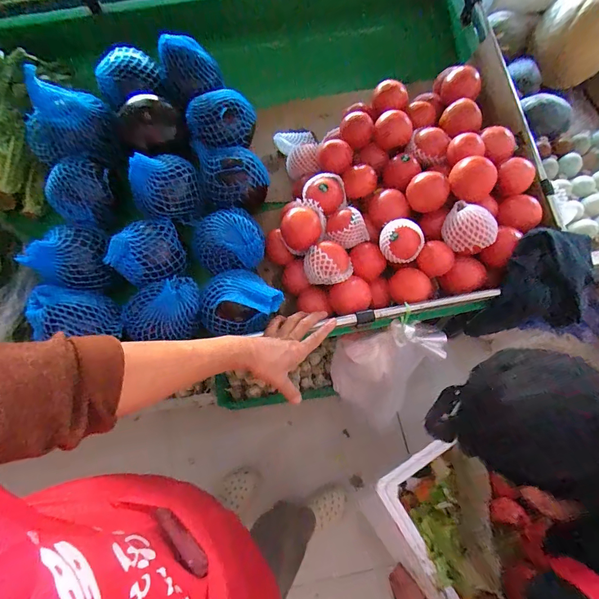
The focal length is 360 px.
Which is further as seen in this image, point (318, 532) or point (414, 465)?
point (318, 532)

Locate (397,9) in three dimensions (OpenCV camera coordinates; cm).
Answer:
(29.7, -88.3, 108.1)

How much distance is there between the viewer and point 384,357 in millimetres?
657

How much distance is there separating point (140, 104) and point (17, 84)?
1.036 feet

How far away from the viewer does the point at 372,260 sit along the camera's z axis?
0.62m

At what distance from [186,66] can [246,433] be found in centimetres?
109.4

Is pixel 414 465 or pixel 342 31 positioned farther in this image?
pixel 342 31

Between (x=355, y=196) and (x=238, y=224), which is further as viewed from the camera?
(x=355, y=196)

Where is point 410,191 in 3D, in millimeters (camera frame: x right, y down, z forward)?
(189, -185, 607)

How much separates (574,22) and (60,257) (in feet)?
3.87

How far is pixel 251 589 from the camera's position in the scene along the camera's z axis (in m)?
0.56

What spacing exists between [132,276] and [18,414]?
1.215ft

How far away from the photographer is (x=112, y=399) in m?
0.32

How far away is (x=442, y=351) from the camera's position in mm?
665

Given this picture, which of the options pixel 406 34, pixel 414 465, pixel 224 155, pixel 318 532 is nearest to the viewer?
pixel 224 155

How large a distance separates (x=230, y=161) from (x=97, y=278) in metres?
0.31

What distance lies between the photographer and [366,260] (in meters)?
0.62

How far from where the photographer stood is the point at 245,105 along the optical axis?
2.163 ft

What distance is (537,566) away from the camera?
58.8 centimetres

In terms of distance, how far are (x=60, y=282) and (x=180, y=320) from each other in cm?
21.5

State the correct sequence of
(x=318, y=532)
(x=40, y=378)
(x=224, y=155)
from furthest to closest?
(x=318, y=532)
(x=224, y=155)
(x=40, y=378)

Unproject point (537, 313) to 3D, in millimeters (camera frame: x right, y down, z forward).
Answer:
(425, 25, 633)

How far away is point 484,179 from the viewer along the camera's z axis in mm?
577
